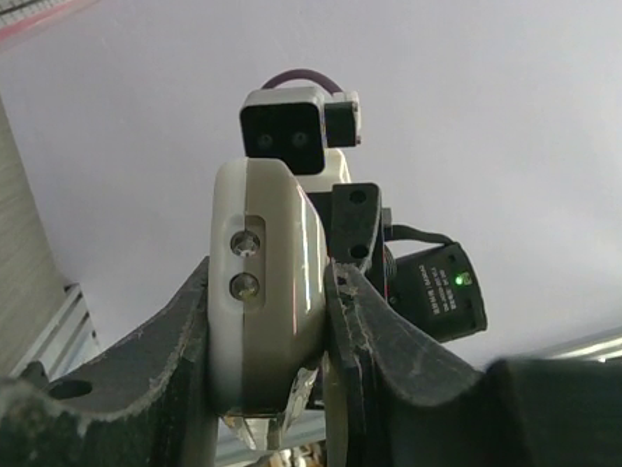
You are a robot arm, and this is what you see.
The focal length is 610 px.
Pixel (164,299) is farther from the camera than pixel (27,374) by 246 mm.
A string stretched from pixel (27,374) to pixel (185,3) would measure 472 mm.
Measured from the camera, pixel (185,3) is 745 mm away.
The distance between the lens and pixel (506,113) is 838 mm.
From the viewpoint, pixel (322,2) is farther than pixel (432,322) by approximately 422 mm.
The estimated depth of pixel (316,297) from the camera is 113 mm.
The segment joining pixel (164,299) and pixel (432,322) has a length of 567 mm.
